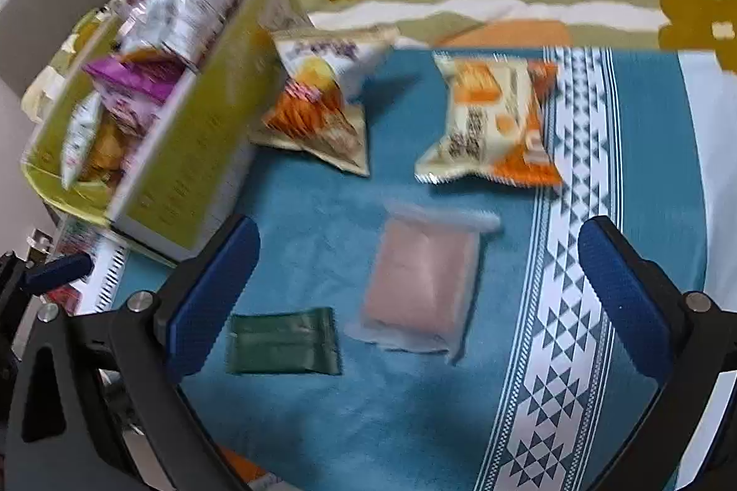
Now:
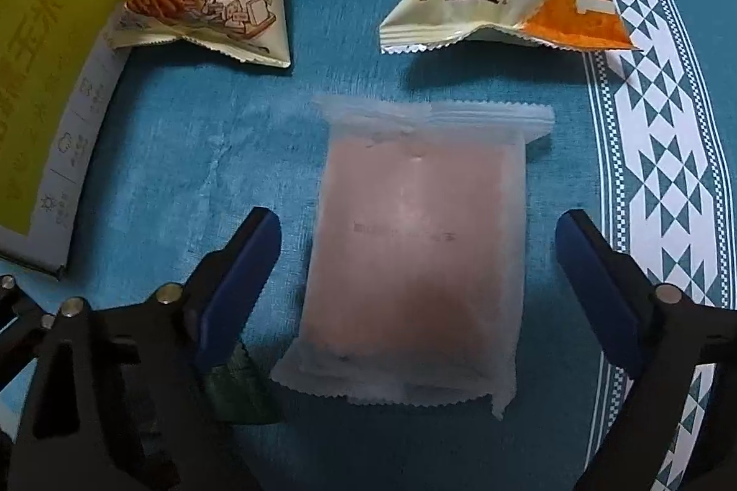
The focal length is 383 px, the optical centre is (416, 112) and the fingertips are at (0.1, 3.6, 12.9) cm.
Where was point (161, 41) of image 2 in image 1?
[288, 147]
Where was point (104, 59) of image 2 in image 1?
[245, 150]
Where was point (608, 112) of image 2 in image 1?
[543, 218]
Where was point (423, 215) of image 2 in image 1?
[425, 263]
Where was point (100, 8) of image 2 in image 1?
[242, 117]
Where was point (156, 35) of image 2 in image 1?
[282, 141]
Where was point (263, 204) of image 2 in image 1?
[348, 248]
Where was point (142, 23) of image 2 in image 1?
[274, 132]
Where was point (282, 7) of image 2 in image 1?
[364, 136]
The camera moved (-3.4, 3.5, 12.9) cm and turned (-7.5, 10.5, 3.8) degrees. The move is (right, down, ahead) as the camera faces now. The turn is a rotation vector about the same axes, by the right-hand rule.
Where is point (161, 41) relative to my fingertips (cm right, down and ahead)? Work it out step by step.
Same point in image 1: (288, 147)
Lens distortion: too large to triangulate
Depth ≈ 16.2 cm
Right of the camera ≈ -13.1 cm
Down from the camera ≈ -3.6 cm
From the fingertips = (right, down, depth) − fingertips = (-13.1, -3.6, 16.2) − (0.1, 3.6, 12.9) = (-13.2, -7.2, 3.3) cm
Would closing now pinch that exact spot? no
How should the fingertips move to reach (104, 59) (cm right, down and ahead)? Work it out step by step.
Same point in image 1: (245, 150)
Lens distortion: too large to triangulate
Depth ≈ 16.4 cm
Right of the camera ≈ -18.0 cm
Down from the camera ≈ -3.0 cm
From the fingertips = (right, down, depth) − fingertips = (-18.0, -3.0, 16.4) − (0.1, 3.6, 12.9) = (-18.1, -6.6, 3.5) cm
Would closing now pinch that exact spot? no
